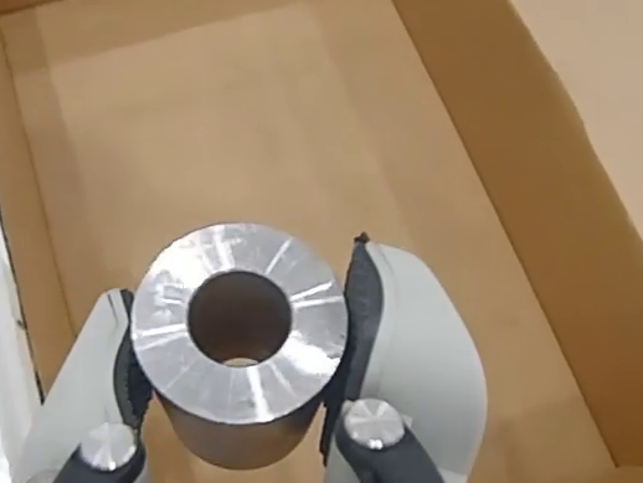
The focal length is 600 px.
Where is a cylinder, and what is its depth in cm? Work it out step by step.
Position in the image: (246, 392)
Endpoints: (137, 293), (325, 385)
Apparent size = sqrt((325 - 137)^2 + (385 - 293)^2) = 209 px
Actual size ≈ 3.8 cm
Distance = focal length * actual size / apparent size = 600 * 3.8 / 209 = 10.9 cm
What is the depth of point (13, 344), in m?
0.160
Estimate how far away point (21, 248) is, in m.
0.209
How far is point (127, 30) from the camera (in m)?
0.300
